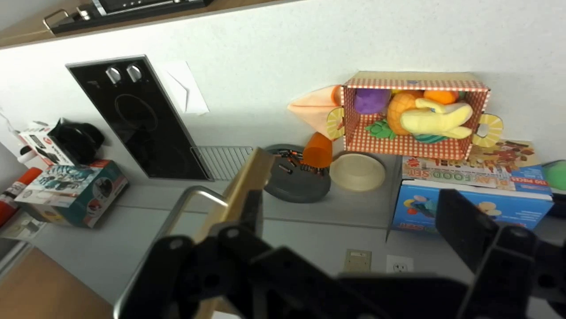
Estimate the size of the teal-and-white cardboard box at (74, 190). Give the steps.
True size ≈ 32.1 cm
Endpoints: (45, 221), (104, 160)
Apparent size = sqrt((104 - 45)^2 + (221 - 160)^2) = 85 px
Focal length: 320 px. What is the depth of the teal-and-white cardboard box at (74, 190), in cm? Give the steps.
Depth = focal length * true size / apparent size = 320 * 32.1 / 85 = 120.8 cm
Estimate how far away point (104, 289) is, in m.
1.062
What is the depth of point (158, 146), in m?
1.146
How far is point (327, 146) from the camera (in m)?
0.854
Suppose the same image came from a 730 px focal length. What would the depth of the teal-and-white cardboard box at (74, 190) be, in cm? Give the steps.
Depth = focal length * true size / apparent size = 730 * 32.1 / 85 = 275.7 cm
